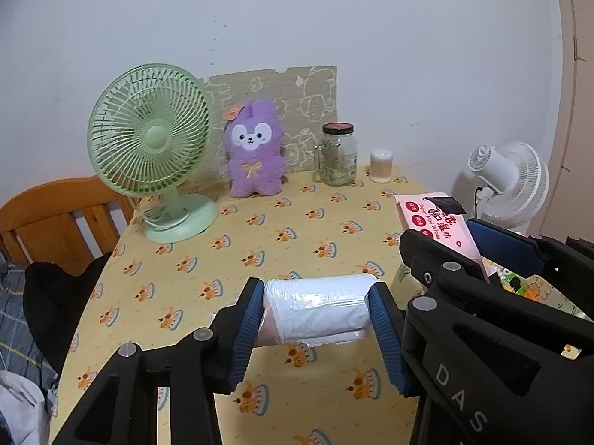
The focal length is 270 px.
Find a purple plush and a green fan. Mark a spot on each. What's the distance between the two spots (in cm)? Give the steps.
Purple plush: at (253, 136), depth ≈ 54.9 cm
Green fan: at (148, 127), depth ≈ 31.0 cm
Offset across the image ≈ 11.4 cm
Depth offset = 54.9 − 31.0 = 23.9 cm
Distance = √(offset across the image² + depth offset²) = √(11.4² + 23.9²) = 26.5 cm
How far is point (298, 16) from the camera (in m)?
0.49
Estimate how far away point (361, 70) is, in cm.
59.5
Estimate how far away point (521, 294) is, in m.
0.24
